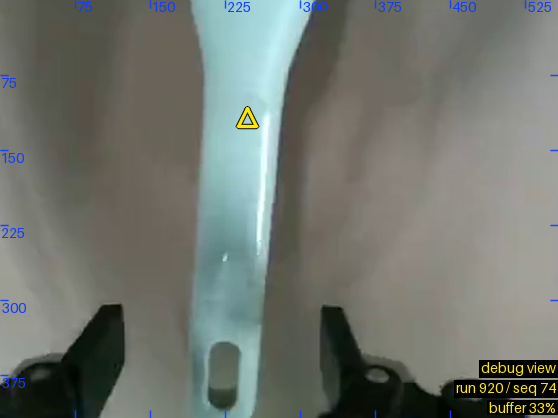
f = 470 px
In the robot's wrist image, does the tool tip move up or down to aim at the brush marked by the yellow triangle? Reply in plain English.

Up, in the image.

